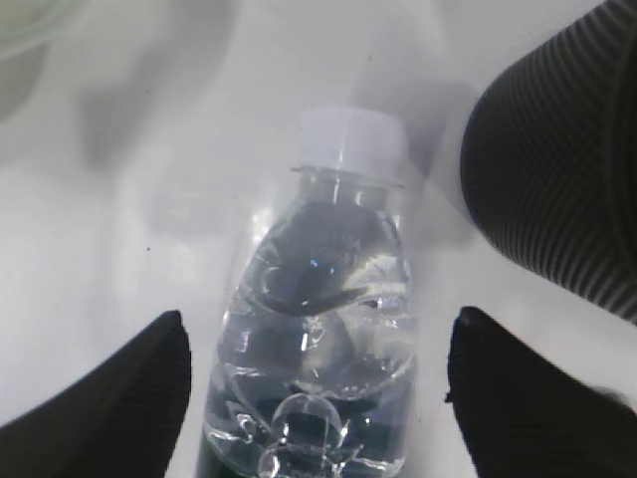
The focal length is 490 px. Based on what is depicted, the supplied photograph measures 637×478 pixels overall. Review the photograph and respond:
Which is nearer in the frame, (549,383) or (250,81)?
(549,383)

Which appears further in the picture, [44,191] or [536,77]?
[44,191]

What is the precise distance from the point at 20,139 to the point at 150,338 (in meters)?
0.12

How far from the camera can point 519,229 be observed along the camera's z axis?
12.4 centimetres

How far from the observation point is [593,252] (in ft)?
0.28

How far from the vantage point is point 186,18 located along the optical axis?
174mm

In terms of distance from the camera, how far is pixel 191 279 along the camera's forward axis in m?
0.18

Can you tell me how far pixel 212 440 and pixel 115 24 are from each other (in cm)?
14.3

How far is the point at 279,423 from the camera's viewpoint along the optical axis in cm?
12.2

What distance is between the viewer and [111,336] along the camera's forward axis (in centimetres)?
18.5

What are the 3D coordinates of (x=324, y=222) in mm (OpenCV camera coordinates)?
(1, 1, 130)

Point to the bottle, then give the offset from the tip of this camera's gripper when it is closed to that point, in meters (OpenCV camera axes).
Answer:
[322,348], offset (0.002, 0.007, 0.001)

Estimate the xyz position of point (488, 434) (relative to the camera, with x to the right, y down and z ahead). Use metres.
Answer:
(0.033, 0.042, 0.097)

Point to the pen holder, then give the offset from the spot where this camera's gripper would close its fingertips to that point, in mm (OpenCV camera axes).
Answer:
(558,150), offset (45, -38, -30)

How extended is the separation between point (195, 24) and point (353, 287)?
0.367ft

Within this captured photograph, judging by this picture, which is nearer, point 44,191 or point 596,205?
point 596,205

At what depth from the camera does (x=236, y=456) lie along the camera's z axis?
0.413ft

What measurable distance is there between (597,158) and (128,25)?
16.0cm

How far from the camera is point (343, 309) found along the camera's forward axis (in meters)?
0.12
